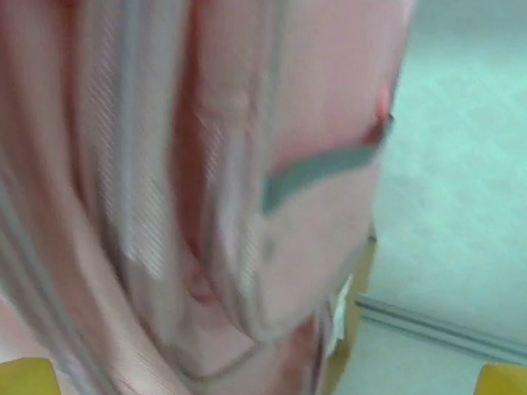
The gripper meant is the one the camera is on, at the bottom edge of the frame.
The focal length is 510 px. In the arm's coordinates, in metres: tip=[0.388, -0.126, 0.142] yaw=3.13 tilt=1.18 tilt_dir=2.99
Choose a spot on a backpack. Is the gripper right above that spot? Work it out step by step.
Backpack: pixel (122, 119)
Where the gripper would land: (68, 315)
Offset right in the picture: about 0.024 m
Offset up in the picture: about 0.035 m
Picture right, in the arm's axes = (cos(yaw), sin(yaw)) = (cos(3.13), sin(3.13)) = (-1.000, 0.012)
Picture up, in the arm's axes = (-sin(yaw), cos(yaw)) = (-0.012, -1.000)
Move = offset right * picture right + offset up * picture up = 0.024 * (-1.000, 0.012) + 0.035 * (-0.012, -1.000) = (-0.024, -0.035) m
Target = tip + move = (0.388, -0.126) + (-0.024, -0.035) = (0.364, -0.161) m
Distance to move = sqrt((-0.024)^2 + (-0.035)^2) = 0.042 m
Lined up (within 0.02 m)? 0.042 >= 0.02, so no
